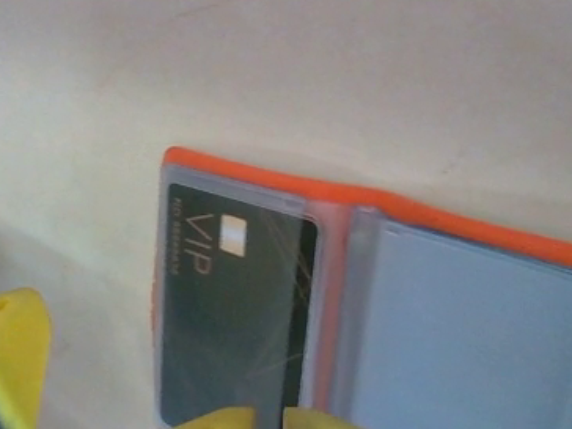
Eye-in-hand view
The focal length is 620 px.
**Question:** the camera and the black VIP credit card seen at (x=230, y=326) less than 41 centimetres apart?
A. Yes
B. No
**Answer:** A

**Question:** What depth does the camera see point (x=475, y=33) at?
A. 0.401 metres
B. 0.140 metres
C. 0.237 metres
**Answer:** B

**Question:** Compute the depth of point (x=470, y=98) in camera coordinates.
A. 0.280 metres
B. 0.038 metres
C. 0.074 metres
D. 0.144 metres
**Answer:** D

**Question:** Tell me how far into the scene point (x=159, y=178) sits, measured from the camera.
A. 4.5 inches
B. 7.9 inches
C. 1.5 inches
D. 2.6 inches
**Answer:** B

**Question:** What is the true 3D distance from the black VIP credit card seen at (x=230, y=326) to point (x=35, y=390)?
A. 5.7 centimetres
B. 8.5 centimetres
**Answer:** A

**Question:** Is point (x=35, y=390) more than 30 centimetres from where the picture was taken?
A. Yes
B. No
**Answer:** B

